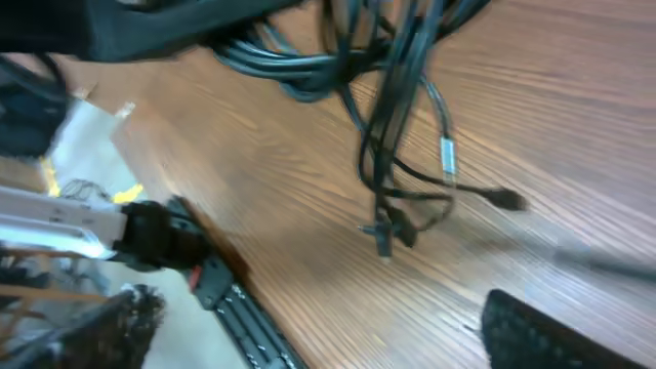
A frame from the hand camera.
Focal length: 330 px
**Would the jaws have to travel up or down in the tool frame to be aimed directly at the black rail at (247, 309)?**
Down

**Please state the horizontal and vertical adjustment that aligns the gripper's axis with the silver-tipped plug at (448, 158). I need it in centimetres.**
Right: 16.1 centimetres / down: 8.2 centimetres

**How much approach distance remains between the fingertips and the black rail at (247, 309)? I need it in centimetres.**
Approx. 28.0 centimetres

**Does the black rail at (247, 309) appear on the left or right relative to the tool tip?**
Left

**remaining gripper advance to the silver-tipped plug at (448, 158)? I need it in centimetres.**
Approx. 34.4 centimetres

